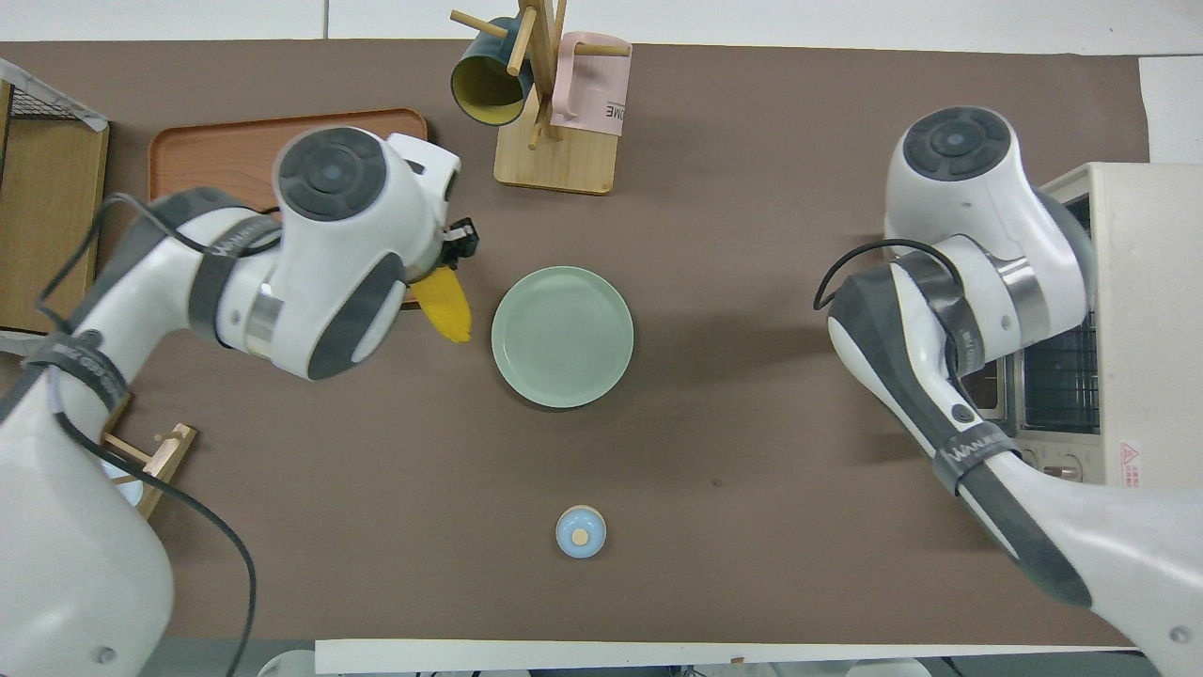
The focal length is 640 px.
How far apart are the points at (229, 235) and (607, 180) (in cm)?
52.2
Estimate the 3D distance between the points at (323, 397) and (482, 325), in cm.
22.6
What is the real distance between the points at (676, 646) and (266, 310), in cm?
64.4
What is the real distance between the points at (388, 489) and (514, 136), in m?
0.50
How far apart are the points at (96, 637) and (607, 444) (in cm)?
58.5
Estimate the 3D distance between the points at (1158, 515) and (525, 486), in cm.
64.3
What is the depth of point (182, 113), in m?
0.88
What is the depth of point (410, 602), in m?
0.82
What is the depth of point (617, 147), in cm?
87.4
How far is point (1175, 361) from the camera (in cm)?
65.1
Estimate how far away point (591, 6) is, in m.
0.89
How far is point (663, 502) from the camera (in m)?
0.84
